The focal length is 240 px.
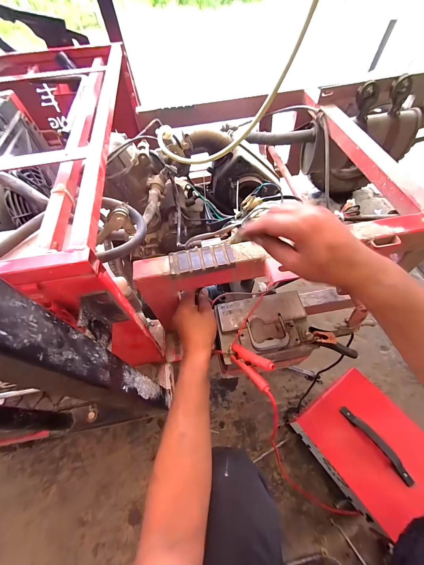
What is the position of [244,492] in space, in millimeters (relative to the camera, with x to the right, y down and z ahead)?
(52, 338, 384)

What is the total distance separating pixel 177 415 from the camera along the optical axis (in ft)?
1.19

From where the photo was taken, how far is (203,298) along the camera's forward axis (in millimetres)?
463

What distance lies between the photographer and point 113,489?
677 millimetres

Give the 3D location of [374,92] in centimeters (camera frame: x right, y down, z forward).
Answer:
(45.2, -53.0, 66.6)

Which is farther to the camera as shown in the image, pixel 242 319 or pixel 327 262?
pixel 242 319

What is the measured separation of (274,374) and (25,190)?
0.82m

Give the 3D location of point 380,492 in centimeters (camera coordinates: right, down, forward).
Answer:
(38.3, 47.8, 54.1)

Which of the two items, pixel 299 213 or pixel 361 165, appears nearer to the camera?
pixel 299 213

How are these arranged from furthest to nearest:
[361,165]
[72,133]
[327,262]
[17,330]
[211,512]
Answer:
[361,165], [72,133], [211,512], [327,262], [17,330]

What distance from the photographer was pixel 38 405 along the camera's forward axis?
50.8cm

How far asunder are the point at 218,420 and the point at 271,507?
368 millimetres

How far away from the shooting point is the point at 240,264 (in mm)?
398

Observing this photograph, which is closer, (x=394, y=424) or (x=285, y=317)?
(x=285, y=317)

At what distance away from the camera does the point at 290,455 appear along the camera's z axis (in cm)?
70.6

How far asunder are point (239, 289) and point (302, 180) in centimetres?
89.4

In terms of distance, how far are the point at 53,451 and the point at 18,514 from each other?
0.489 feet

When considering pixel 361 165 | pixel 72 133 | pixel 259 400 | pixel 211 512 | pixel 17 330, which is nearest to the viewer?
pixel 17 330

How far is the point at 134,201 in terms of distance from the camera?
23.50 inches

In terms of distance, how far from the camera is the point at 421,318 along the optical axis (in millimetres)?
237

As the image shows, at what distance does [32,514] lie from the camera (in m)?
0.65

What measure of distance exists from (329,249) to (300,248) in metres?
0.03

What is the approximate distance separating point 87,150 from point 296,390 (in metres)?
0.85
